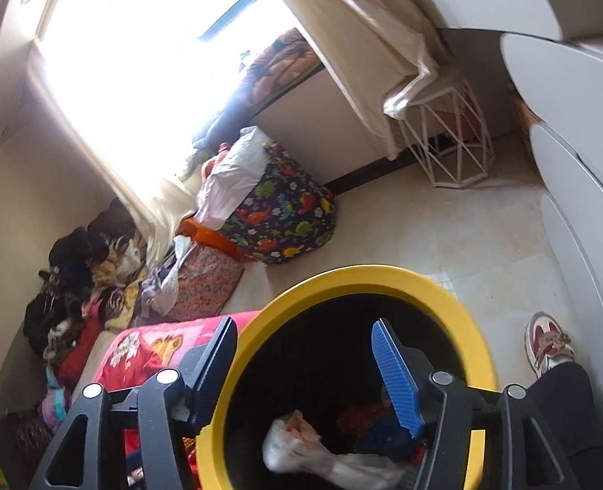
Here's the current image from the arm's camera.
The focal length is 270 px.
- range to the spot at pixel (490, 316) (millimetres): 572
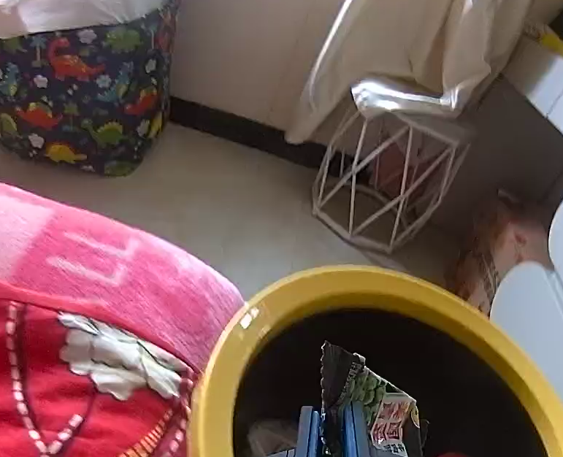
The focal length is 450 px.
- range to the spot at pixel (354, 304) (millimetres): 301
